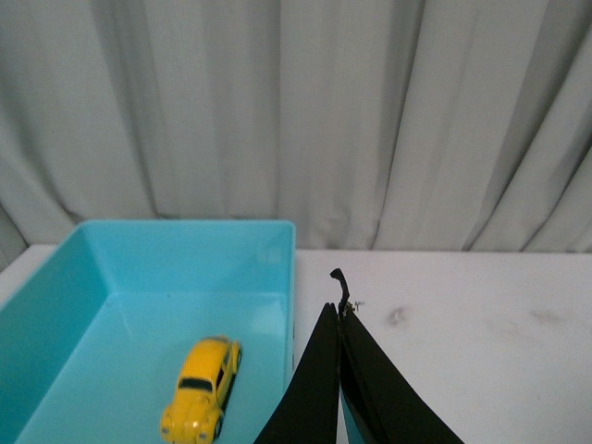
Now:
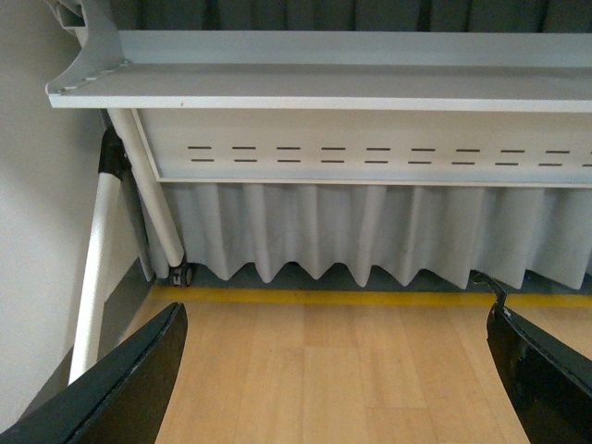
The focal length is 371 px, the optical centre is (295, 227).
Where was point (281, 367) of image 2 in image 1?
hidden
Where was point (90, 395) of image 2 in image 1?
on the gripper
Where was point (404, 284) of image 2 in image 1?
hidden
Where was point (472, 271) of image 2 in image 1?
hidden
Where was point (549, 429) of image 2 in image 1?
on the gripper
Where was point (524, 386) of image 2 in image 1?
on the gripper
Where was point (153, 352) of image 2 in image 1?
on the gripper
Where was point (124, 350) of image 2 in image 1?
on the gripper
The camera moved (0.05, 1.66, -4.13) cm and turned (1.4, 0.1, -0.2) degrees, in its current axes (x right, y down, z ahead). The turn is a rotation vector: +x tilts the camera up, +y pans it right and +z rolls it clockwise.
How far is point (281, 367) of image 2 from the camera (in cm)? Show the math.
Same point in image 1: hidden, so can't triangulate
Depth ≈ 76.1 cm
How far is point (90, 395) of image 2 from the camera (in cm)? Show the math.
Same point in image 1: it moves with the camera, so can't triangulate
Depth ≈ 6.6 cm
